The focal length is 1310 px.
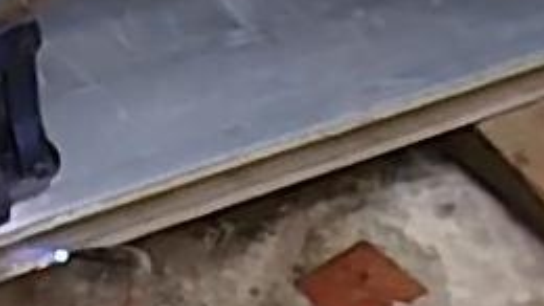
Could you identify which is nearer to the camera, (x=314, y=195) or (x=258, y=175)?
(x=258, y=175)

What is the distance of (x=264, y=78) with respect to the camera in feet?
2.401

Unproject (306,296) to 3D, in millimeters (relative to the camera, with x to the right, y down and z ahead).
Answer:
(19, 79, 734)

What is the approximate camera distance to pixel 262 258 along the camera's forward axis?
754mm

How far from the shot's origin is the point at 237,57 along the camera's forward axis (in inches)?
29.31

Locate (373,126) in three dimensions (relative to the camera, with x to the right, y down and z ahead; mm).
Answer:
(55, -14, 724)

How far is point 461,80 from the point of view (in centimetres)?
74.6

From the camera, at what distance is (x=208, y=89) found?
0.724 m

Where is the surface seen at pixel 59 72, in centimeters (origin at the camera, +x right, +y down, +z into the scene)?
(-11.7, -4.4, 71.4)

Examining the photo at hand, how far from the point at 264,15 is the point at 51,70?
0.137 metres

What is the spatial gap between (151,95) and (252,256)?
0.371ft

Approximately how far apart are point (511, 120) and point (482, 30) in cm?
5.6

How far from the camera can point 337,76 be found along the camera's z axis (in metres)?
0.736

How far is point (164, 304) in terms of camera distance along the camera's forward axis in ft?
2.377

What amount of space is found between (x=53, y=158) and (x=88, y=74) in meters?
0.080

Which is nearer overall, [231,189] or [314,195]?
[231,189]

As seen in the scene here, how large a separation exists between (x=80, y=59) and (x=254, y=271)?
154 mm

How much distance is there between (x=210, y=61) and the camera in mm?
742

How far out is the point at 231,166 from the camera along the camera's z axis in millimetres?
686
